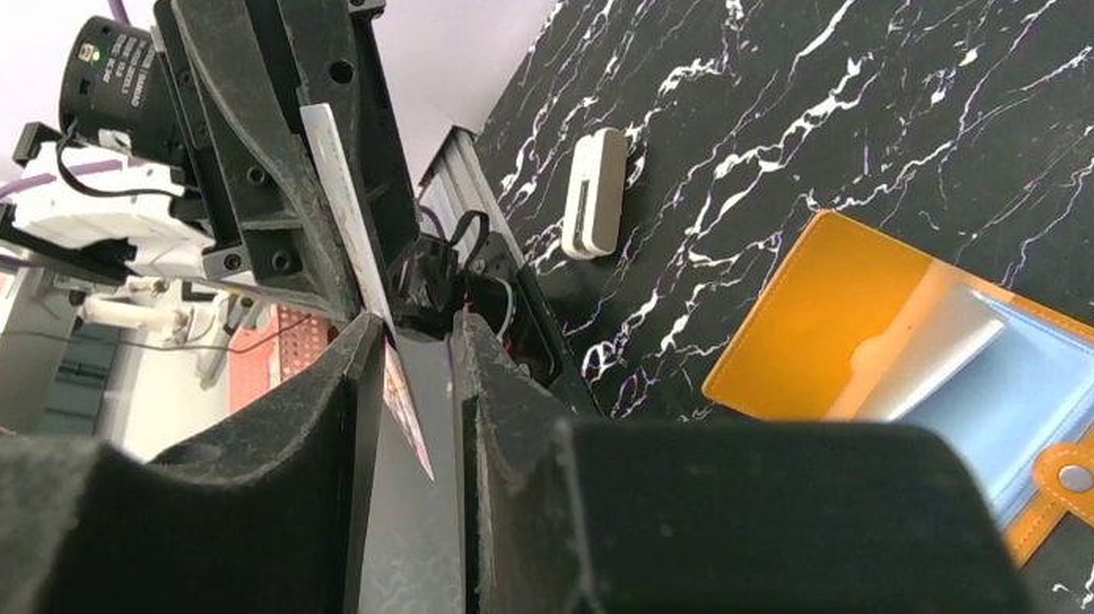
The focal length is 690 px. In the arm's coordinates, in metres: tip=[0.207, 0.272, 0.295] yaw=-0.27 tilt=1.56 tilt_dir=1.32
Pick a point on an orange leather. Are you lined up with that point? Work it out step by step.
Orange leather: pixel (855, 287)
Going straight down, the gripper lands at: (1034, 514)
Offset right in the image ≈ -0.004 m
Offset up in the image ≈ 0.093 m
Image right, in the arm's axes = (cos(yaw), sin(yaw)) = (cos(-0.27), sin(-0.27)) = (0.964, -0.267)
Image up, in the arm's axes = (-sin(yaw), cos(yaw)) = (0.267, 0.964)
Move = offset right * image right + offset up * image up = -0.004 * (0.964, -0.267) + 0.093 * (0.267, 0.964) = (0.021, 0.091) m
Goal = tip + move = (0.207, 0.272) + (0.021, 0.091) = (0.228, 0.363) m
Length of the move = sqrt(0.021^2 + 0.091^2) = 0.093 m
Lined up (within 0.02 m)? 0.093 >= 0.02, so no
